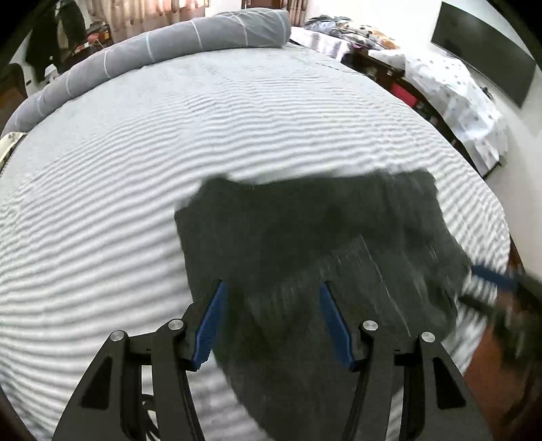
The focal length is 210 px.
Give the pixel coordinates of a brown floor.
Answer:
(491, 356)

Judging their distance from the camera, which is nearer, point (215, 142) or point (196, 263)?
point (196, 263)

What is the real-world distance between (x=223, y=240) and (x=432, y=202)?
0.942 ft

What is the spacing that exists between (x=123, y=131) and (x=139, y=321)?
30.4cm

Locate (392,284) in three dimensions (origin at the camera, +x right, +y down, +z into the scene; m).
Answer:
(0.111, 0.052, 0.166)

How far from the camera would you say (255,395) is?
113mm

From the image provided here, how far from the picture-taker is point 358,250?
0.600 ft

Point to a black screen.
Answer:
(487, 50)

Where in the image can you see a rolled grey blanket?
[170,43]

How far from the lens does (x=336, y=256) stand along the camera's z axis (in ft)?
0.58

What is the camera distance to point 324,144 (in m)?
0.27

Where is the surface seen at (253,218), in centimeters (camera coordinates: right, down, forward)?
(-1.7, -1.0, 18.7)

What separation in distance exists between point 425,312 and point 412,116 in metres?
0.55

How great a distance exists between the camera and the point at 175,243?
170 millimetres

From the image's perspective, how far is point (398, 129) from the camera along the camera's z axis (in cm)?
34.8

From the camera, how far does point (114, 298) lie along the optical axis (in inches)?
5.41

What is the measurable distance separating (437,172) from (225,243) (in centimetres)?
38.7

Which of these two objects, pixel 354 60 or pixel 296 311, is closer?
pixel 296 311

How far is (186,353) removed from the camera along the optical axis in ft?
0.20

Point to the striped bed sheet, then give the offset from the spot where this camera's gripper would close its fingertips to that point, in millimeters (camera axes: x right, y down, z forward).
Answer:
(170, 153), offset (-129, -131, 99)

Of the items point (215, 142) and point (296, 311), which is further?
point (215, 142)
